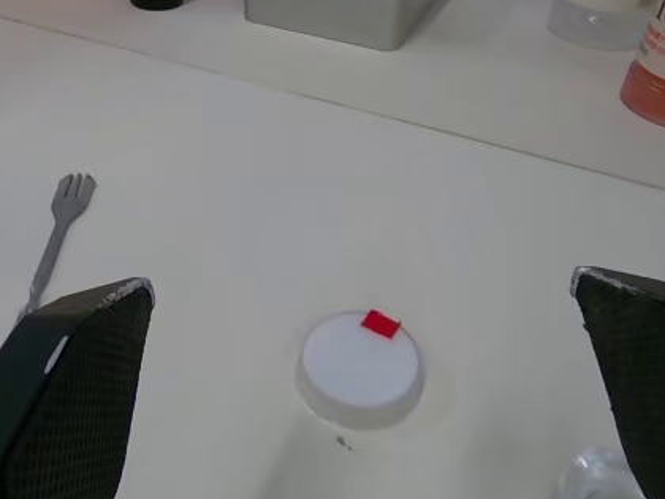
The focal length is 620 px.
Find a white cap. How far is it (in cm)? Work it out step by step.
Location: (358, 374)
Edges: (300, 369), (420, 369)
Span in the image = 420 − 300 = 120 px
True span ≈ 3.7 cm
Depth = focal length × true span / span in the image = 620 × 3.7 / 120 = 19.1 cm
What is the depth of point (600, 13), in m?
0.398
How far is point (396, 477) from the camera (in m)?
0.170
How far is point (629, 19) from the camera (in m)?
0.389
